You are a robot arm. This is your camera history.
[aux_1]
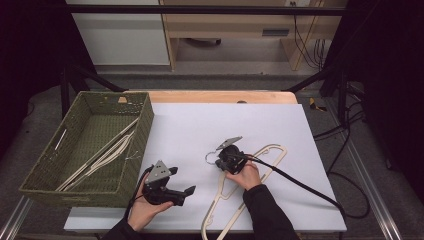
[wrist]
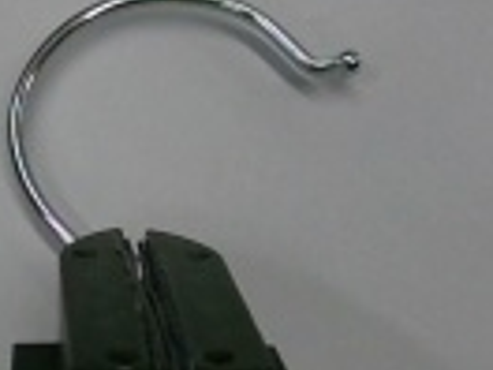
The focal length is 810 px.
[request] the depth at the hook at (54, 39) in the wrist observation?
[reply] 12.8 cm
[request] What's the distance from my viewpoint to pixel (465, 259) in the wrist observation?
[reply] 12.3 cm
